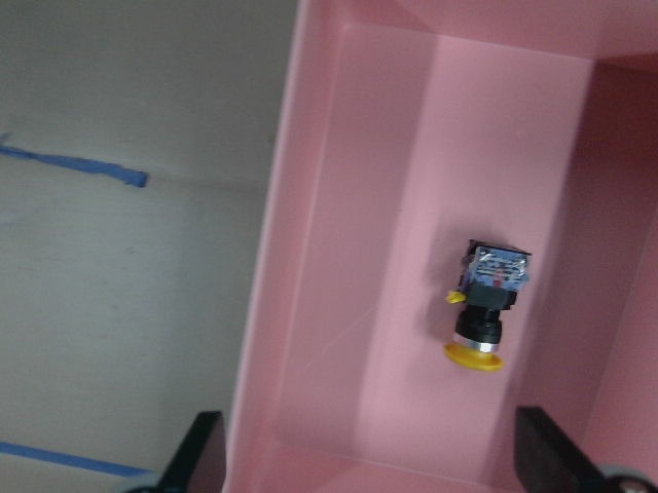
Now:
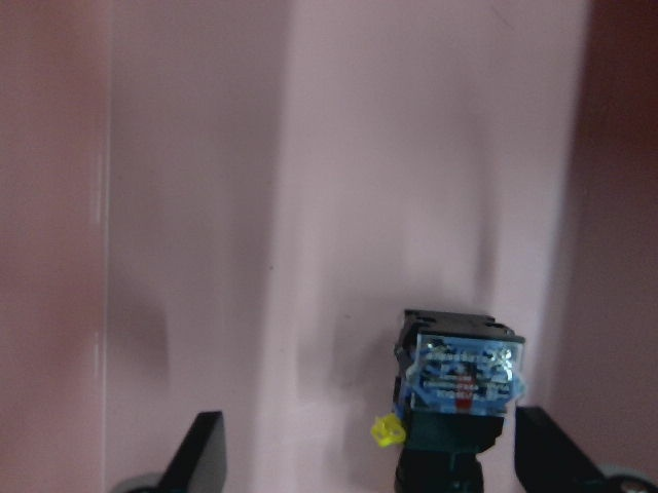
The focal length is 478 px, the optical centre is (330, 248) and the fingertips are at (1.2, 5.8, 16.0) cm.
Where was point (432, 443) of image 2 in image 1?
[479, 301]
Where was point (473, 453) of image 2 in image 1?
[499, 310]
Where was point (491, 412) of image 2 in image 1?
[511, 289]
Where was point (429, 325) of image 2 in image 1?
[483, 243]
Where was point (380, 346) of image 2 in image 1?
[453, 258]
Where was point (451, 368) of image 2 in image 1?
[493, 264]
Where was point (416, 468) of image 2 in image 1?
[469, 316]
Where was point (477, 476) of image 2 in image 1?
[499, 325]
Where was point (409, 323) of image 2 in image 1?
[473, 243]
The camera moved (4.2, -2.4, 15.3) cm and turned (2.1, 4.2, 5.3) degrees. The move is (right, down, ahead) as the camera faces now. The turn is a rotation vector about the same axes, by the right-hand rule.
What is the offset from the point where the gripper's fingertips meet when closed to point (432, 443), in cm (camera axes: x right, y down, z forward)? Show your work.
Same point in image 1: (479, 301)
Lens distortion: small
Corrected for the turn = (479, 301) rotated by (-2.1, -4.2, -5.3) degrees = (447, 305)
Shift in y = 305 - 443 = -138 px
Pixels from centre = 305 - 248 = 57 px
Depth = (focal length * move down - pixels from centre * move ahead) / shift = (478 * (-2.4) - 57 * 15.3) / (-138) = (-1147.2 - 872.1) / (-138) = -2019.3 / (-138) = 14.6 cm
Right of the camera = (x - centre x) * depth / focal length = (432 - 330) * 14.6 / 478 = 3.1 cm
Down from the camera = (y - centre y) * depth / focal length = (443 - 248) * 14.6 / 478 = 6.0 cm
From the fingertips = (right, down, depth) - fingertips = (3.1, 6.0, 14.6) - (1.2, 5.8, 16.0) = (1.9, 0.2, -1.4) cm
Would the fingertips close on that exact spot? yes
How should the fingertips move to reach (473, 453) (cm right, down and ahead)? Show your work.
Same point in image 1: (499, 310)
Lens distortion: small
Corrected for the turn = (499, 310) rotated by (-2.1, -4.2, -5.3) degrees = (467, 312)
Shift in y = 312 - 453 = -141 px
Pixels from centre = 312 - 248 = 64 px
Depth = (focal length * move down - pixels from centre * move ahead) / shift = (478 * (-2.4) - 64 * 15.3) / (-141) = (-1147.2 - 979.2) / (-141) = -2126.4 / (-141) = 15.1 cm
Right of the camera = (x - centre x) * depth / focal length = (473 - 330) * 15.1 / 478 = 4.5 cm
Down from the camera = (y - centre y) * depth / focal length = (453 - 248) * 15.1 / 478 = 6.5 cm
From the fingertips = (right, down, depth) - fingertips = (4.5, 6.5, 15.1) - (1.2, 5.8, 16.0) = (3.3, 0.7, -0.9) cm
Would the fingertips close on that exact spot? maybe
